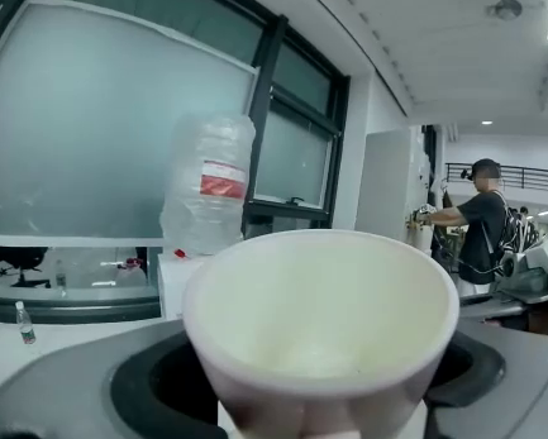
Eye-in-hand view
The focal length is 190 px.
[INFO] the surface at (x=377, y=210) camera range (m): 1.34
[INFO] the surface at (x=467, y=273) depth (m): 0.89
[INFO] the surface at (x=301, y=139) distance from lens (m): 1.49
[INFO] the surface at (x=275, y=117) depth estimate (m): 1.32
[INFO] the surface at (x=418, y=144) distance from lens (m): 1.24
